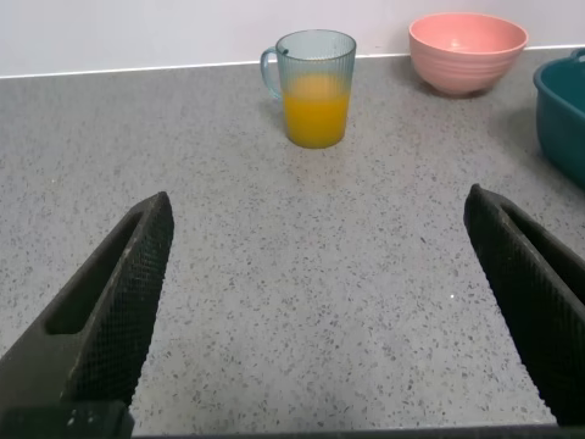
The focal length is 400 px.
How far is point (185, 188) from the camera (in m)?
0.419
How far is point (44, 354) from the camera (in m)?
0.069
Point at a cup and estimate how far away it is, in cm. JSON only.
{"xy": [315, 88], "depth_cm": 40.4}
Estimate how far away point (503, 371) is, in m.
0.266
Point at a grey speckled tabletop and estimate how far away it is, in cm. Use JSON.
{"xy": [273, 244], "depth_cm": 35.7}
